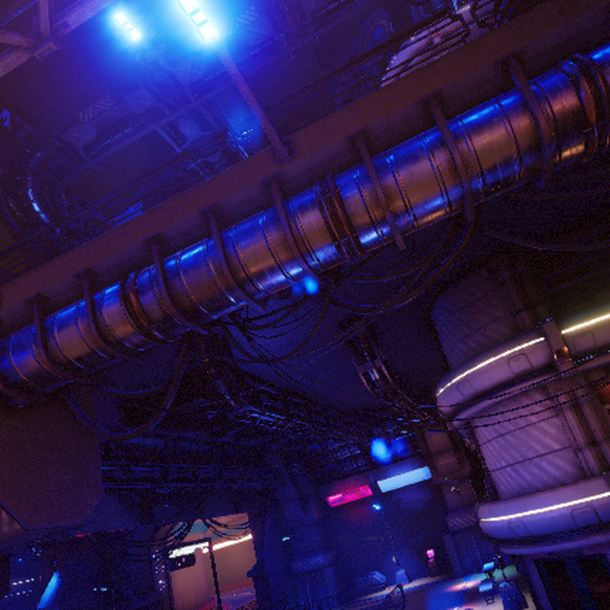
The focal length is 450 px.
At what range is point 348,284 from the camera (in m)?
15.5

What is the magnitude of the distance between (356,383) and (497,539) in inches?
487

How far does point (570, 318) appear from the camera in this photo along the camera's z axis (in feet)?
43.8

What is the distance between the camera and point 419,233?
13731 millimetres

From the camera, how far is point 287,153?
9512mm

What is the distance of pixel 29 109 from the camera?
15027 mm

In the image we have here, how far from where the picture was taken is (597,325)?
12.9m

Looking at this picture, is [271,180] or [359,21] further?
[359,21]

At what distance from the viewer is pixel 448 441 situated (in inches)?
1240

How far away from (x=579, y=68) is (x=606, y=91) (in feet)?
2.24

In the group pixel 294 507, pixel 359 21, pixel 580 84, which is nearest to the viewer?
pixel 580 84

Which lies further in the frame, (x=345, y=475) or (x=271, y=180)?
(x=345, y=475)

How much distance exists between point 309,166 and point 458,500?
29.2 meters

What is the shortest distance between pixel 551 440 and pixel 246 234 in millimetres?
11066

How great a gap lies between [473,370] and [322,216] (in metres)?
8.43

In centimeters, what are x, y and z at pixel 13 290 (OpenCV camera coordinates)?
(-703, -26, 1179)

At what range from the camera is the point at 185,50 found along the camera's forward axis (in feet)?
47.3

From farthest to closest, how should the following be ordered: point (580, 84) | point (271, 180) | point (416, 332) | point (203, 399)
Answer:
point (416, 332) → point (203, 399) → point (271, 180) → point (580, 84)

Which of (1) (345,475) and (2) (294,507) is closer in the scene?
(2) (294,507)

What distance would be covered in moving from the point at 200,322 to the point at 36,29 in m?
5.88

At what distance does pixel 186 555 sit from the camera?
3128cm

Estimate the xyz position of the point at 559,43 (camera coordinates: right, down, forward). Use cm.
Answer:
(471, -474, 857)

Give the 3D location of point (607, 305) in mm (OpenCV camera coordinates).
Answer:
(9163, 54, 13065)
